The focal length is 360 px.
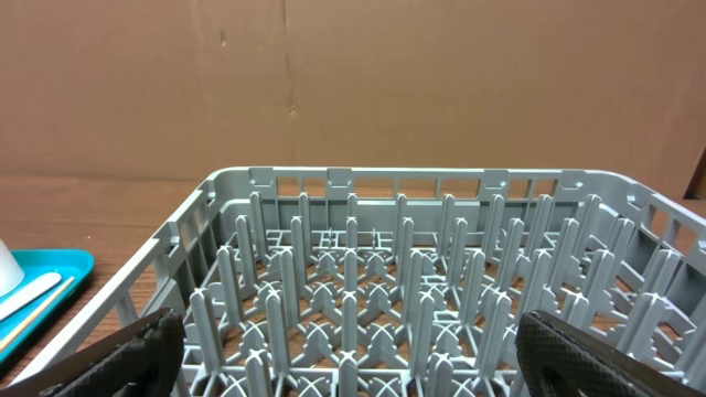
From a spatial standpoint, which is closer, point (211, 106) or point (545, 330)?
point (545, 330)

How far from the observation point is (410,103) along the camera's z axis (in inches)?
22.37

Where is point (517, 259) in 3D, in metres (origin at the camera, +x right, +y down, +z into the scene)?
(0.187, 0.070, 0.397)

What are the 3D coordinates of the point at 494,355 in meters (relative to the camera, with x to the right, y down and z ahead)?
(0.102, 0.112, 0.251)

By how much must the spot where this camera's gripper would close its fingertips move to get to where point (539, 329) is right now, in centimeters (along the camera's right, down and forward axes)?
(4.6, -0.3, -1.0)

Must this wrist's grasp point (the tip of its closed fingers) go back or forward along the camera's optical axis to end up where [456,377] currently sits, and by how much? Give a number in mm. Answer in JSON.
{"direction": "forward", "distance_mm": 170}

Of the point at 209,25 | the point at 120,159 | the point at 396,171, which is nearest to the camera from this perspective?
the point at 396,171

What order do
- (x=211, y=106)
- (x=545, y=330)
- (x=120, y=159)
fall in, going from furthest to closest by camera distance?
(x=120, y=159), (x=211, y=106), (x=545, y=330)

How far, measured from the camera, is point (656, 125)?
0.560m

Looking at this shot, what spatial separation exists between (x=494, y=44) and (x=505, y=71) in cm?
4.3

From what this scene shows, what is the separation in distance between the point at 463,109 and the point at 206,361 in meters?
0.492

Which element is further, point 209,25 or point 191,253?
point 209,25

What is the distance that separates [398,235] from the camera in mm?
426

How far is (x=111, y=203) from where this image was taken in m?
0.580

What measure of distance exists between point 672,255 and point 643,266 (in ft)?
0.251

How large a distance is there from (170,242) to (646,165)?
71.5 cm

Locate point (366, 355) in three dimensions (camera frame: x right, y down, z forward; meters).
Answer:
(0.014, 0.130, 0.293)

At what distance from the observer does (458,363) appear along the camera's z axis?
286mm

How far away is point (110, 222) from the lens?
1.717 feet

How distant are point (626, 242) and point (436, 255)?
188mm

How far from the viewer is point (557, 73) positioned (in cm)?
53.4

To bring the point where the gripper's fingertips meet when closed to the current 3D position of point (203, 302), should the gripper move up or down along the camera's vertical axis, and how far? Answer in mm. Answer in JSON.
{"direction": "down", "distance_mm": 38}

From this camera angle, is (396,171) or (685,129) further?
(685,129)

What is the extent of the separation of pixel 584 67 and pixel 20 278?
77.2cm

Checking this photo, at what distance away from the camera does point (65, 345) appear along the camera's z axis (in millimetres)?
192

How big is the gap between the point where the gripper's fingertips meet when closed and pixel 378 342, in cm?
22.3

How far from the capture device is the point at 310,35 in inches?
21.01
